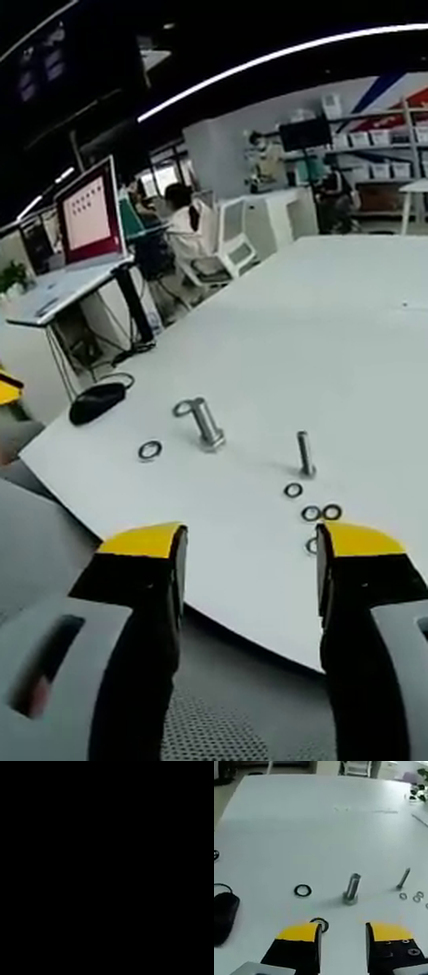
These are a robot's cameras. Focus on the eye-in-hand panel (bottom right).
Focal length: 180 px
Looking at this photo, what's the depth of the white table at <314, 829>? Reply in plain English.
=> That's 21.8 inches.
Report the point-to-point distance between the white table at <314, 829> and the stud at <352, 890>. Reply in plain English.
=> roughly 11.3 inches
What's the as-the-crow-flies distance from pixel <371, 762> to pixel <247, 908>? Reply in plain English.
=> That's roughly 142.9 inches.
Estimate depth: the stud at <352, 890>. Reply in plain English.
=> Looks like 13.1 inches.
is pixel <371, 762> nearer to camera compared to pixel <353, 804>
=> nope
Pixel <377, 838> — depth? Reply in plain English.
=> It's roughly 21.7 inches from the lens.
